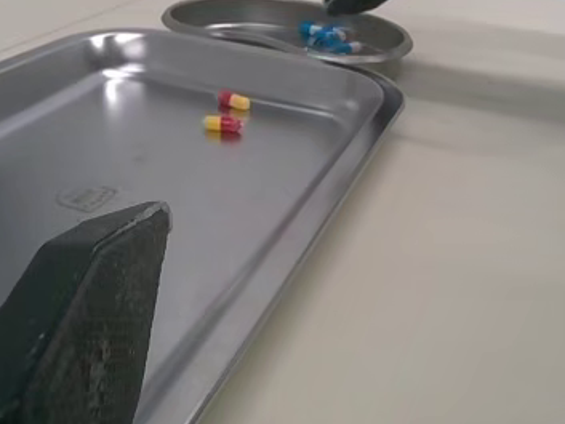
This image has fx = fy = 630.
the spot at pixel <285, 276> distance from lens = 20 cm
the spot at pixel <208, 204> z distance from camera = 27 cm
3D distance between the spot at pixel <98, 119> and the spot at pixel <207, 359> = 20 cm
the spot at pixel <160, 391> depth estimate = 17 cm
